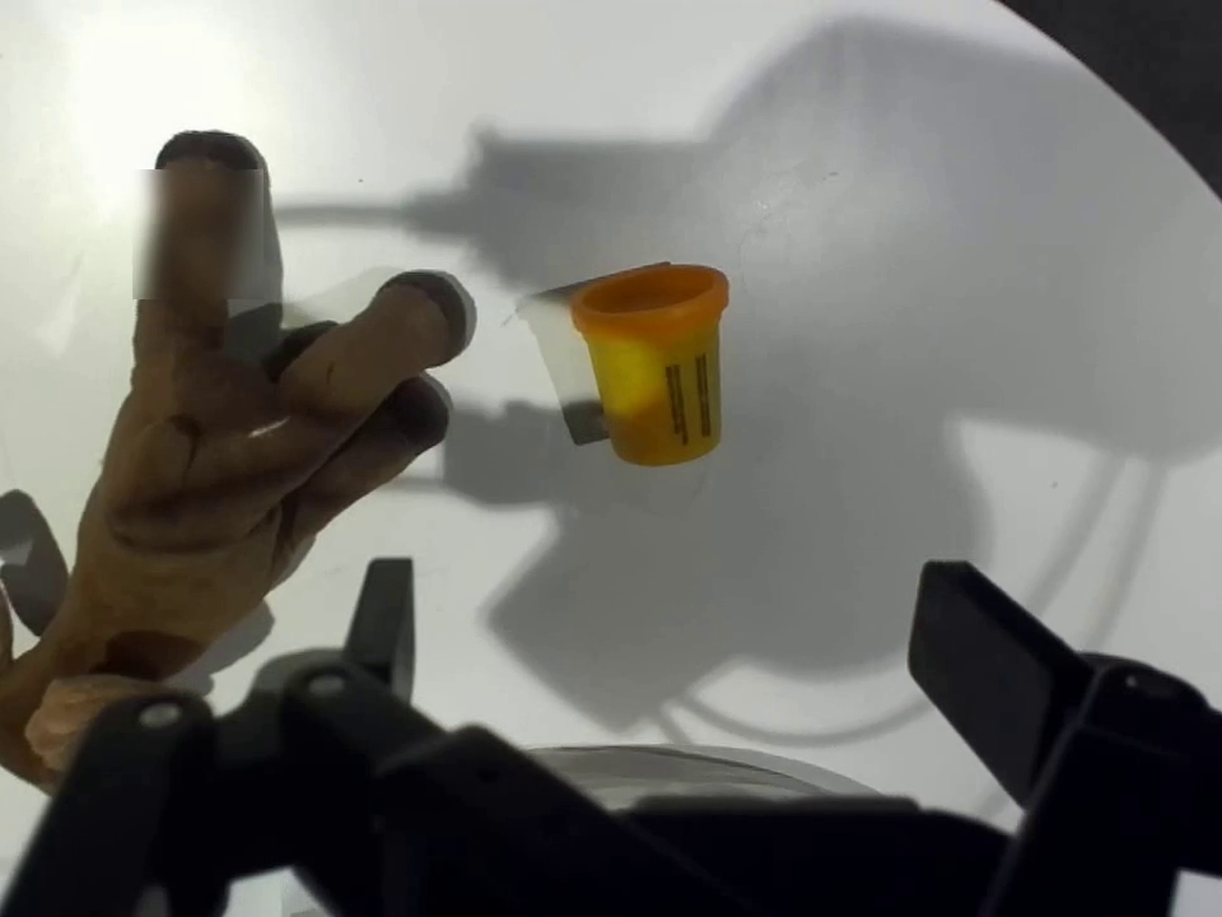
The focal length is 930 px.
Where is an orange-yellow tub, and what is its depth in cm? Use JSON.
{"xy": [658, 381], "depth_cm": 29.6}
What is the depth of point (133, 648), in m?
0.282
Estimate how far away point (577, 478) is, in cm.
34.7
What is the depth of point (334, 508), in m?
0.314
